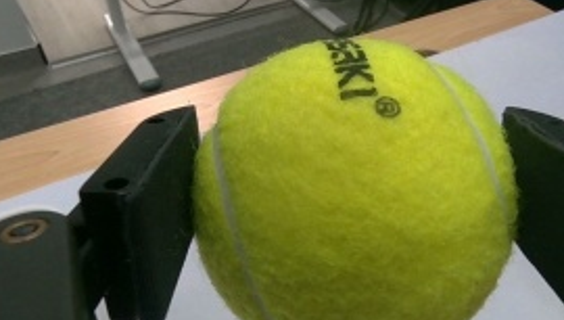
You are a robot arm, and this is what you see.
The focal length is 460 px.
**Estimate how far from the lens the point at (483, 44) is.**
About 20.5 inches from the camera.

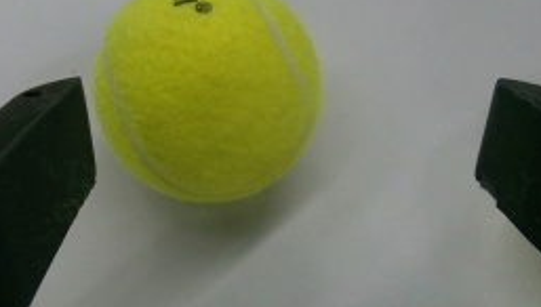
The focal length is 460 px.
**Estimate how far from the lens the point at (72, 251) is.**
About 5.7 inches from the camera.

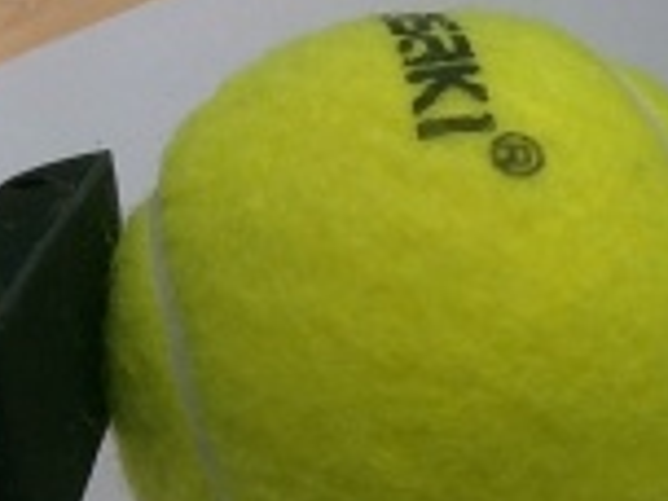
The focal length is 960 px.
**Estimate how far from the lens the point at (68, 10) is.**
About 15.9 inches from the camera.

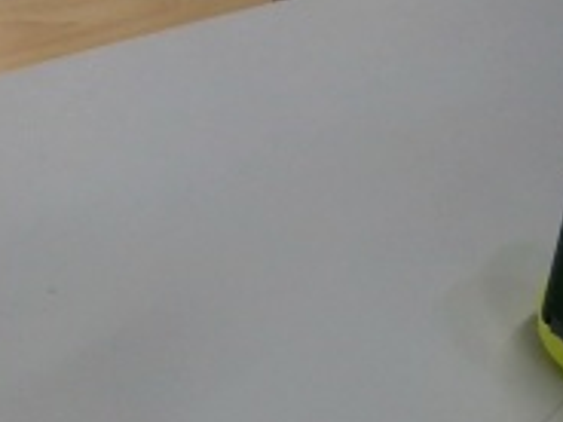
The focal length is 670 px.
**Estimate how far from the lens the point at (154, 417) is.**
About 9.6 inches from the camera.

